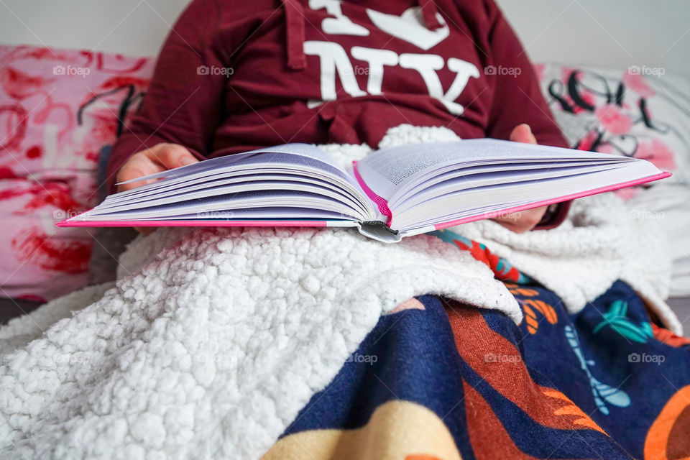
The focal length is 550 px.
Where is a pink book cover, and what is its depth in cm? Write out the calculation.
Location: (354, 224)
Endpoints: (57, 224), (669, 172)
Apparent size = sqrt((669 - 57)^2 + (224 - 172)^2) = 614 px
True size: about 30.4 cm
Depth = focal length * true size / apparent size = 550 * 30.4 / 614 = 27.2 cm
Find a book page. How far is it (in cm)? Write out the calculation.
Location: (456, 152)
Endpoints: (359, 169), (624, 158)
Apparent size = sqrt((624 - 359)^2 + (169 - 158)^2) = 265 px
True size: about 14.1 cm
Depth = focal length * true size / apparent size = 550 * 14.1 / 265 = 29.3 cm
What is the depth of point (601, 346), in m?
0.373
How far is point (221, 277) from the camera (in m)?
0.254
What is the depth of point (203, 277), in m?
0.254
